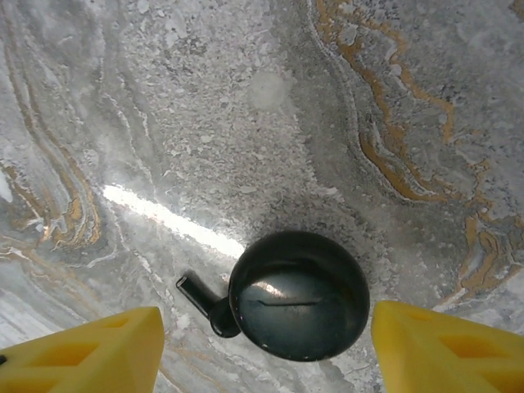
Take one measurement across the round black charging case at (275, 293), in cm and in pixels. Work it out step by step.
True size ≈ 4.6 cm
Edge pixels: (253, 244), (306, 361)
Size in pixels = sqrt((306 - 253)^2 + (361 - 244)^2) = 128 px
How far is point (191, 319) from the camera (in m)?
0.143
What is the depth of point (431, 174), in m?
0.101
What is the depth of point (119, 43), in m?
0.107
